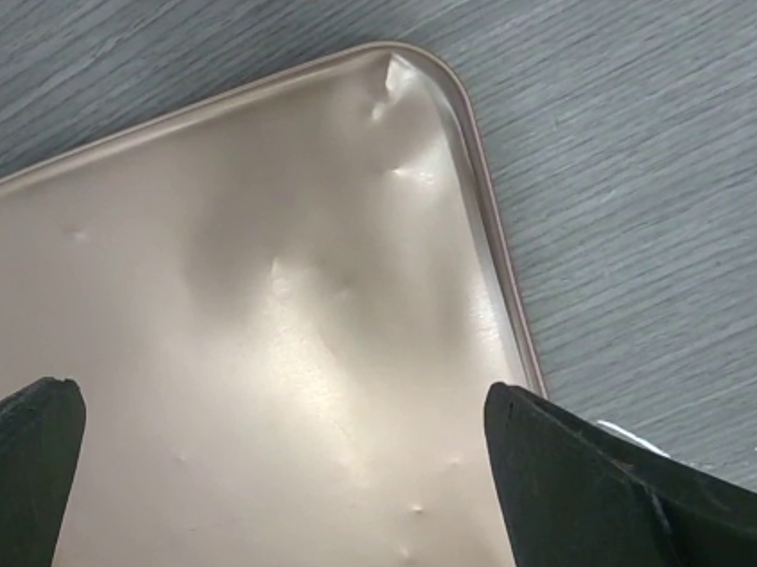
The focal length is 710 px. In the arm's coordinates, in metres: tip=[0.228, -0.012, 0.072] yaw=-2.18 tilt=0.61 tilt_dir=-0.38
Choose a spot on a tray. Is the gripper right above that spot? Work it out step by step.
Tray: at (266, 279)
Where the gripper would land: (314, 315)
Error right in the image ≈ -0.014 m
Error up in the image ≈ 0.011 m
Image right, in the arm's axes = (cos(yaw), sin(yaw)) = (cos(-2.18), sin(-2.18)) = (-0.572, -0.820)
Image up, in the arm's axes = (-sin(yaw), cos(yaw)) = (0.820, -0.572)
Move = error right · image right + error up · image up = -0.014 · (-0.572, -0.820) + 0.011 · (0.820, -0.572) = (0.017, 0.005) m
Goal = tip + move = (0.228, -0.012) + (0.017, 0.005) = (0.245, -0.007) m
Length of the move = √(0.017² + 0.005²) = 0.018 m
Lined up (within 0.02 m)? 0.018 < 0.02, so yes
